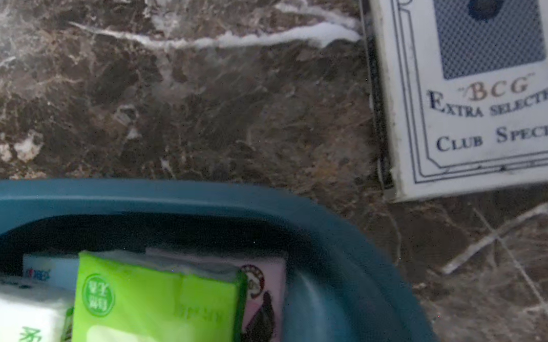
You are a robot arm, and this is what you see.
Checking: how far is the green pack at (150, 329) from my camera right now? Tell me briefly. Maybe 8.5 centimeters.
Measure how far the playing-card deck at (490, 58) and the pink cartoon pack at (262, 329) are from each other. Tell me briefly. It's about 11.3 centimeters.
The playing-card deck at (490, 58) closer than the pink cartoon pack at (262, 329)? no
Find the depth of point (259, 76). Tell me briefly. Roughly 16.0 centimeters.
Can you tell how far point (447, 203) is from the camera? Tell me briefly. Approximately 15.5 centimeters.
Estimate how far from the lens point (205, 130) is. Tell me briefly. That's 15.7 centimeters.
So which is further, point (411, 97) or point (187, 284)? Tell me briefly. Point (411, 97) is more distant.
